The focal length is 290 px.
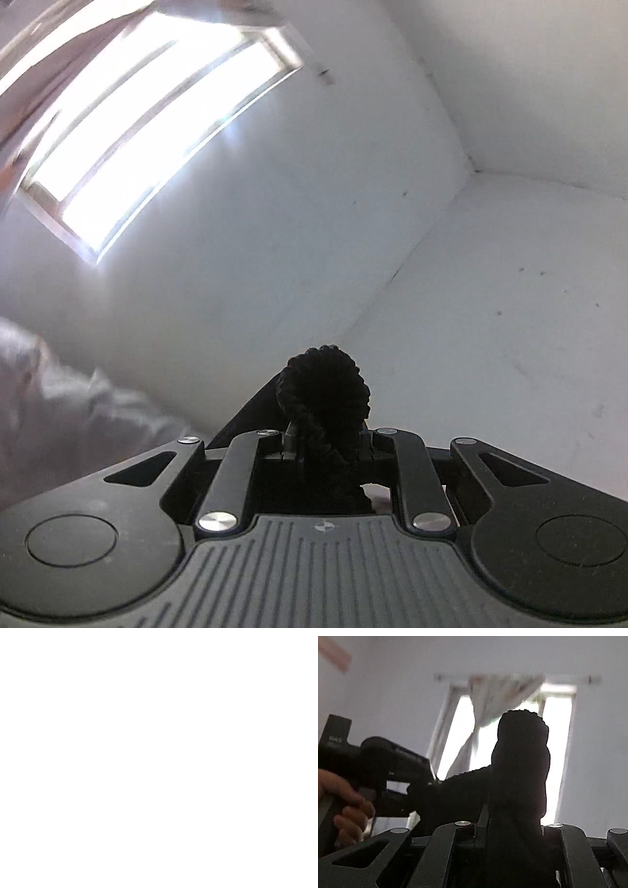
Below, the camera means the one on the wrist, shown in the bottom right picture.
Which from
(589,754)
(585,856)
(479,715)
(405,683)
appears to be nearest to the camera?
(585,856)

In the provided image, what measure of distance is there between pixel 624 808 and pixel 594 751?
1.192 feet

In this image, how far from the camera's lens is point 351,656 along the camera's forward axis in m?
2.47

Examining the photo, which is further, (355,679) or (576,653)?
(355,679)

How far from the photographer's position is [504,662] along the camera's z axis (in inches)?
76.64

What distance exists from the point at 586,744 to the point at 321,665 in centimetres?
220.4

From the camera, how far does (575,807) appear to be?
1.48 m

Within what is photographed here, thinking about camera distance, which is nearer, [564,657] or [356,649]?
[564,657]

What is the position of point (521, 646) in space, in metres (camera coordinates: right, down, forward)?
(0.327, -0.811, 1.941)

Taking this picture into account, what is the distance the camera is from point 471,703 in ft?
6.29

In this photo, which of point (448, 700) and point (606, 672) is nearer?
point (606, 672)

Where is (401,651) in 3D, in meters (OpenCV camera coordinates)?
(-0.648, -0.957, 2.412)

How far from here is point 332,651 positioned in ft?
7.50

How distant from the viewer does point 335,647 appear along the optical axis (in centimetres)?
230.2

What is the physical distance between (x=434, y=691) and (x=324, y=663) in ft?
3.60

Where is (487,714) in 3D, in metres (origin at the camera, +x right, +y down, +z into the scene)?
(0.090, -0.297, 1.835)

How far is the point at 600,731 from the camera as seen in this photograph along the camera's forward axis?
5.057ft

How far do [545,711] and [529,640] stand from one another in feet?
1.86

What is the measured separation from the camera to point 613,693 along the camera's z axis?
5.145 ft

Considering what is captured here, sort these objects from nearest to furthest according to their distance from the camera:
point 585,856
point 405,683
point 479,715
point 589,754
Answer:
point 585,856
point 589,754
point 479,715
point 405,683

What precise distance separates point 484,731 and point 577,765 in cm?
61.4

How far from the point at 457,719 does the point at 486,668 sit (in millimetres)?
412

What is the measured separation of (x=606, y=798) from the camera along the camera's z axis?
142.2cm
